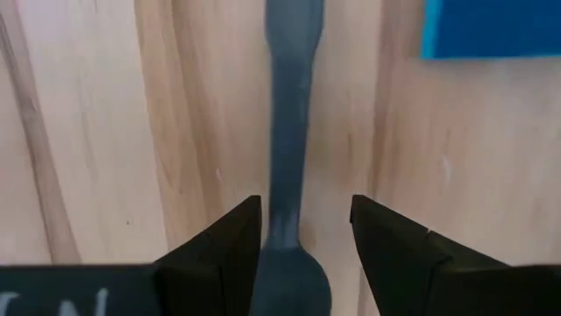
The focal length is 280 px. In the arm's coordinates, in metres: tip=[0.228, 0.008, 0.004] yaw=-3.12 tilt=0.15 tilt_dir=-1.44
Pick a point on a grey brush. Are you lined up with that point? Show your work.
Grey brush: at (292, 150)
Spot straight below the gripper: (306, 195)
Gap right in the picture ≈ -0.007 m
Gap up in the picture ≈ 0.021 m
Picture right, in the arm's axes = (cos(yaw), sin(yaw)) = (cos(-3.12), sin(-3.12)) = (-1.000, -0.022)
Picture up, in the arm's axes = (-sin(yaw), cos(yaw)) = (0.022, -1.000)
Move = gap right × picture right + gap up × picture up = -0.007 × (-1.000, -0.022) + 0.021 × (0.022, -1.000) = (0.007, -0.021) m
Goal = tip + move = (0.228, 0.008) + (0.007, -0.021) = (0.235, -0.013) m
Distance to move = √(0.007² + (-0.021)²) = 0.022 m
Lined up (within 0.02 m)? 0.022 ≥ 0.02, so no
